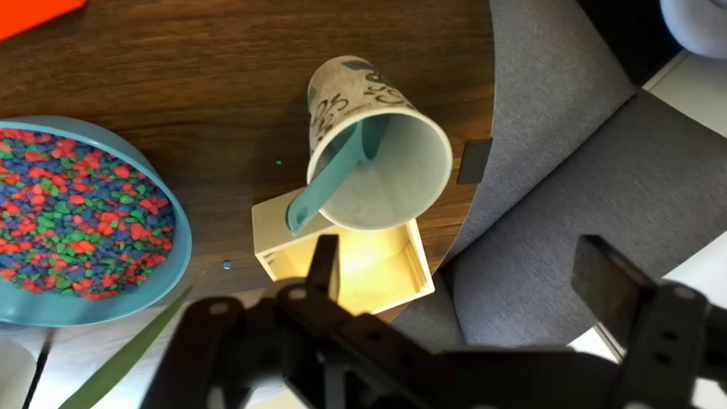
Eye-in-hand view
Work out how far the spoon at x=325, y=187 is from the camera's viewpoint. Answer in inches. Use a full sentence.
The picture puts the spoon at x=325, y=187 at a depth of 10.0 in.

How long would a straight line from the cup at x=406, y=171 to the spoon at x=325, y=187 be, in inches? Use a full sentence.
Going straight from the cup at x=406, y=171 to the spoon at x=325, y=187 covers 2.7 in.

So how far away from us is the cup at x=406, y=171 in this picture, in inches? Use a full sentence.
The cup at x=406, y=171 is at a depth of 11.7 in.

